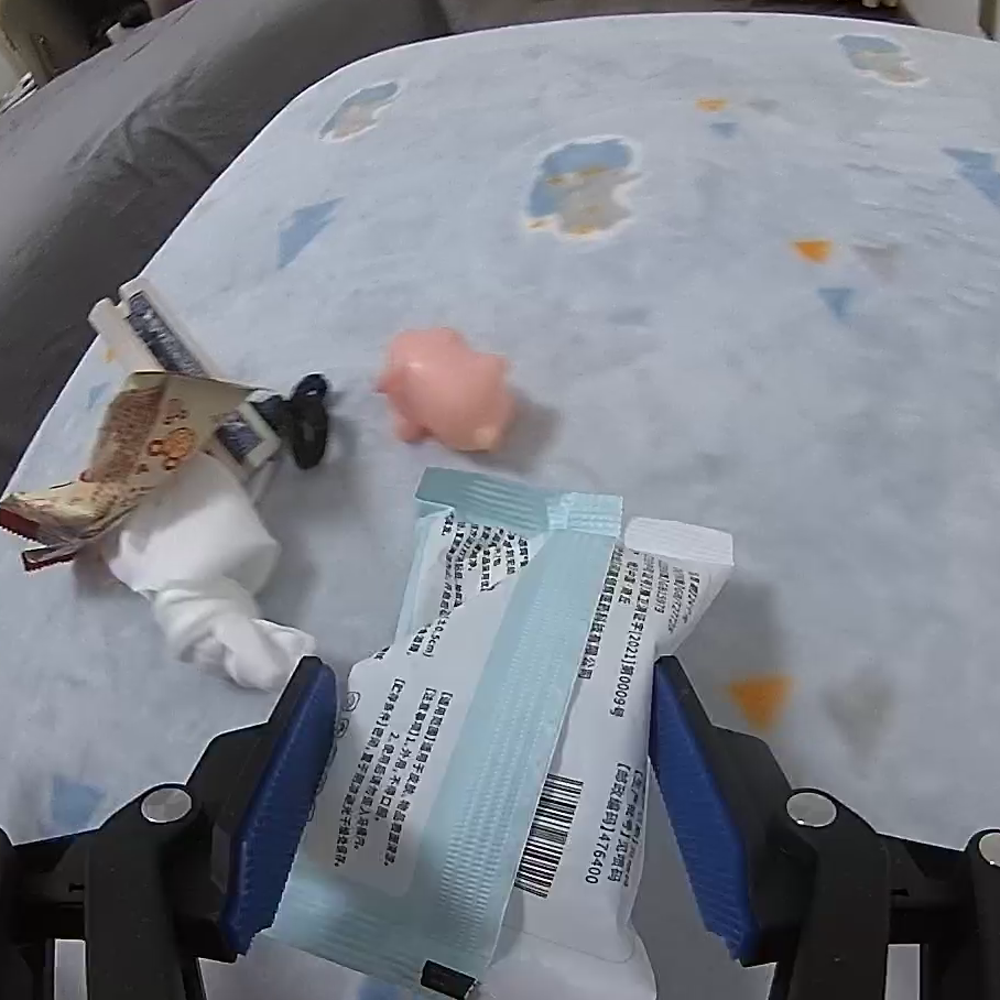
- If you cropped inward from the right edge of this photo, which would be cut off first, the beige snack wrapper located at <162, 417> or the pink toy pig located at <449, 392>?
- The pink toy pig
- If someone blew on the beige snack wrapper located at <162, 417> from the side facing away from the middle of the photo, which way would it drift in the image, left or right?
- Right
